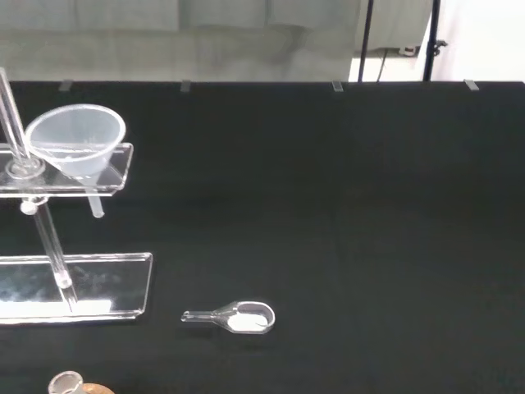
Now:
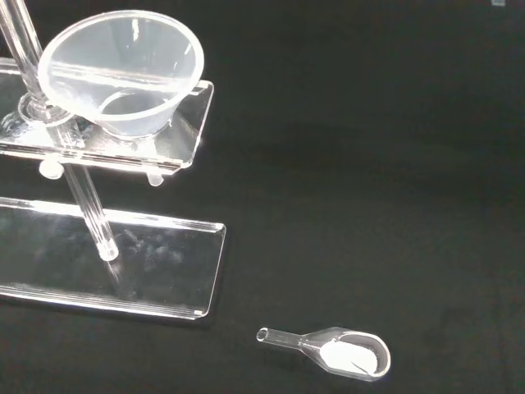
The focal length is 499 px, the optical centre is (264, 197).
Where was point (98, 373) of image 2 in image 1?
[65, 361]
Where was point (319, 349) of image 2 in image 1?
[226, 318]
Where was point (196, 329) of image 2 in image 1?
[136, 324]
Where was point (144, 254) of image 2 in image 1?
[92, 280]
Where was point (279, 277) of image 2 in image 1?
[194, 282]
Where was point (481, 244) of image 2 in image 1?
[332, 242]
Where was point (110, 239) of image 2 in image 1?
[65, 271]
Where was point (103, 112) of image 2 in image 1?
[63, 165]
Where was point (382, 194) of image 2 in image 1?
[264, 220]
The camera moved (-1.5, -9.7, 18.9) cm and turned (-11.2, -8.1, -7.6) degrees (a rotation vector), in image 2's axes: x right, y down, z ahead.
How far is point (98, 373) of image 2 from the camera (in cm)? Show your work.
Same point in image 1: (65, 361)
Lens distortion: small
With the camera's turn undone = (65, 361) rotated by (11.2, 8.1, 7.6) degrees = (137, 233)
Parallax in y = 233 − 373 = -140 px
Pixels from centre = 233 − 197 = 36 px
Depth = (focal length × move down − pixels from centre × move ahead) / parallax = (499 × (-9.7) − 36 × 18.9) / (-140) = (-4840.3 − 680.4) / (-140) = -5520.7 / (-140) = 39.4 cm
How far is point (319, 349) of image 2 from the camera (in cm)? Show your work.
Same point in image 1: (226, 318)
Lens distortion: small
With the camera's turn undone = (226, 318) rotated by (11.2, 8.1, 7.6) degrees = (288, 217)
Parallax in y = 217 − 349 = -132 px
Pixels from centre = 217 − 197 = 20 px
Depth = (focal length × move down − pixels from centre × move ahead) / parallax = (499 × (-9.7) − 20 × 18.9) / (-132) = (-4840.3 − 378) / (-132) = -5218.3 / (-132) = 39.5 cm
